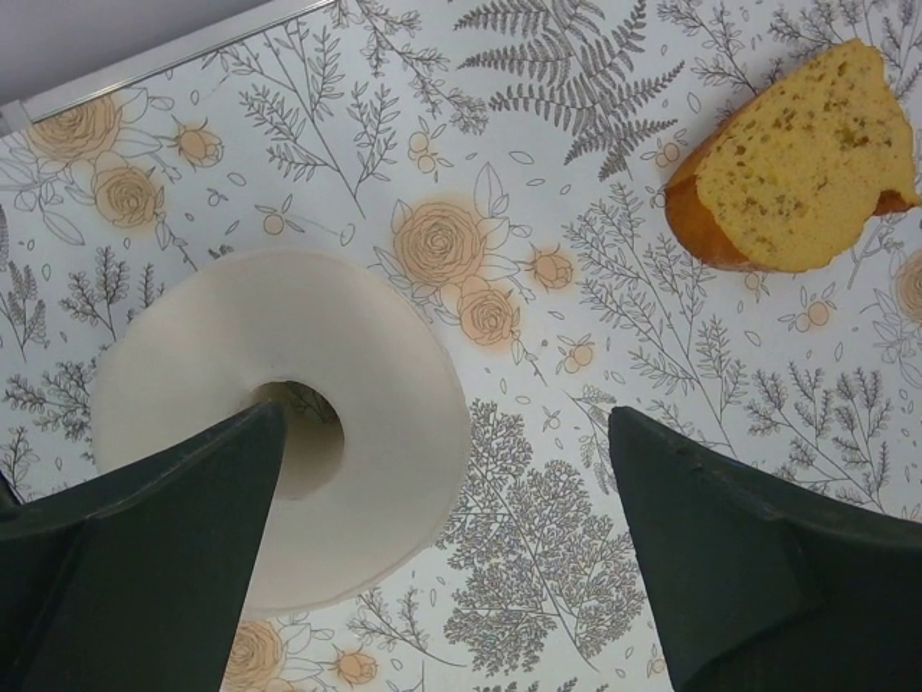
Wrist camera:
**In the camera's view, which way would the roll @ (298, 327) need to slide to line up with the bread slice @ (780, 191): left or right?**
right

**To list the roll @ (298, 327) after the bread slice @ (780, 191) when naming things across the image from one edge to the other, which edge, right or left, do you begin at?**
right

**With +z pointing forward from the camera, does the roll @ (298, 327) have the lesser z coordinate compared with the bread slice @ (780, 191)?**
yes

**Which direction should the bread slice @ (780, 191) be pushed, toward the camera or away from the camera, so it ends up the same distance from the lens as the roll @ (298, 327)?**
toward the camera

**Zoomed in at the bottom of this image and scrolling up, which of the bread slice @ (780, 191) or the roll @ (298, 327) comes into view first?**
the roll

